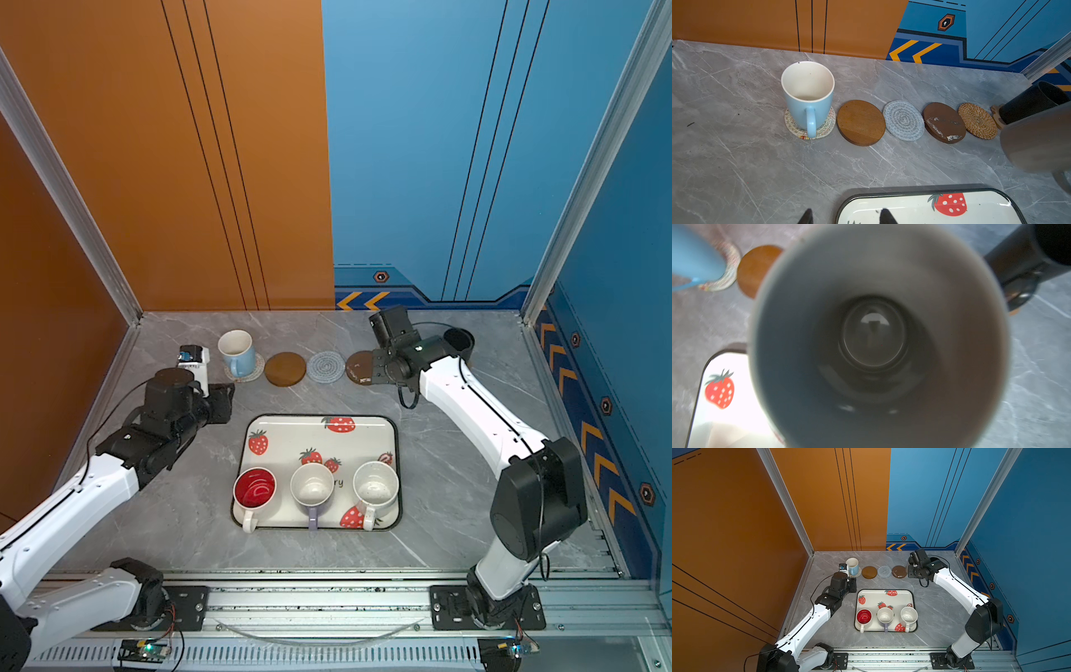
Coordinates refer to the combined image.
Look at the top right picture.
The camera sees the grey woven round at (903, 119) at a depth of 0.386m.
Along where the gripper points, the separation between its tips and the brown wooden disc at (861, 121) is 0.261m.
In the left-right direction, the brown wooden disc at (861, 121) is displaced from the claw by 0.034m to the right.
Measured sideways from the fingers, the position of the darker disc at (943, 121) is 0.241m to the right.
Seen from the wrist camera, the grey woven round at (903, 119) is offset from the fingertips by 0.137m to the right.
